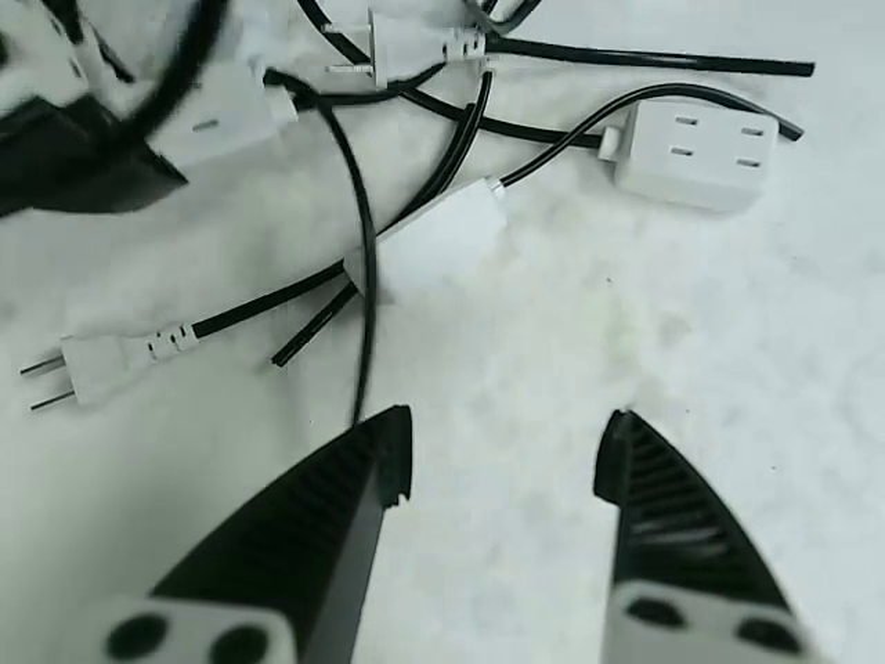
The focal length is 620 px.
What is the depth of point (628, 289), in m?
0.216
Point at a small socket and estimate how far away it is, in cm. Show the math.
Location: (436, 235)
Opposite edges: (422, 207), (462, 271)
Size in pixels = sqrt((462 - 422)^2 + (271 - 207)^2) = 75 px
Physical size ≈ 2.4 cm
Depth = focal length * physical size / size in pixels = 620 * 2.4 / 75 = 19.8 cm
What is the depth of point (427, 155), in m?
0.225
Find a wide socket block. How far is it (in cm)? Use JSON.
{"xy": [699, 145], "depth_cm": 20.7}
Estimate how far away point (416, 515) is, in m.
0.198
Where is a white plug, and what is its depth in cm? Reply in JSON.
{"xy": [104, 365], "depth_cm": 20.2}
